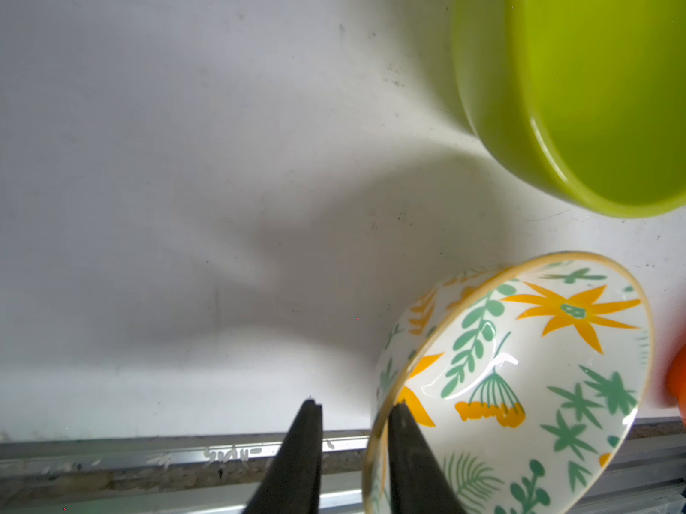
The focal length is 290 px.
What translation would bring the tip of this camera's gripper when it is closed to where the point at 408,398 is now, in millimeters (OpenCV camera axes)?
(27, 15, 43)

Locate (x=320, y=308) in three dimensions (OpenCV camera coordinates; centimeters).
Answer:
(-1.0, 2.1, 12.8)

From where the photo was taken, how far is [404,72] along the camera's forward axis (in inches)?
4.18

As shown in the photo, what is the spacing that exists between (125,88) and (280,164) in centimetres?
4.9

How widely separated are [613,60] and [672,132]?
35 mm

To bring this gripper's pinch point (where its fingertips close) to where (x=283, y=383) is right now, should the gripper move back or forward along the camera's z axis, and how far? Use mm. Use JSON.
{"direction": "forward", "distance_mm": 39}

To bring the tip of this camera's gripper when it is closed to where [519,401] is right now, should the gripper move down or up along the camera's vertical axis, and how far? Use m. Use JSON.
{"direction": "down", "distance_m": 0.020}

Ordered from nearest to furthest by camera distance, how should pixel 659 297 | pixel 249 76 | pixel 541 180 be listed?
pixel 541 180 < pixel 249 76 < pixel 659 297

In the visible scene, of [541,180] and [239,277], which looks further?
[239,277]

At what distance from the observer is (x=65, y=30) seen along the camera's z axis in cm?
8.5

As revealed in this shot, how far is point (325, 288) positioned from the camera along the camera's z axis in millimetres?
126

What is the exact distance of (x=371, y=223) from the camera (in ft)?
0.398

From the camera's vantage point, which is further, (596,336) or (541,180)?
(596,336)

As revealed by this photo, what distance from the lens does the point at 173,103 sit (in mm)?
95

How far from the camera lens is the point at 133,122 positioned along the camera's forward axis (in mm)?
94

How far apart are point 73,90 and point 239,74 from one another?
0.156 ft

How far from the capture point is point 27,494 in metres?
0.127

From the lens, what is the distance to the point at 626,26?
3.93 inches

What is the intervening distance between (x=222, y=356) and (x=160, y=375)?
0.95 inches

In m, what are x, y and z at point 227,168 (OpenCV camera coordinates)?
(-0.041, -0.029, 0.104)

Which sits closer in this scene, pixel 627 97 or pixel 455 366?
pixel 627 97

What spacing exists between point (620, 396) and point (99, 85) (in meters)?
0.218

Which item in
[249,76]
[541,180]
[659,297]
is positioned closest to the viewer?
[541,180]

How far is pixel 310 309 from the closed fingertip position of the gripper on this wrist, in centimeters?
4.6

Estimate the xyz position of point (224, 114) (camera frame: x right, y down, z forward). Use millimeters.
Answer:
(-40, -45, 99)

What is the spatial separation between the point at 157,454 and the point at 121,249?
0.089 metres

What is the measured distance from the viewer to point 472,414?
0.148 m
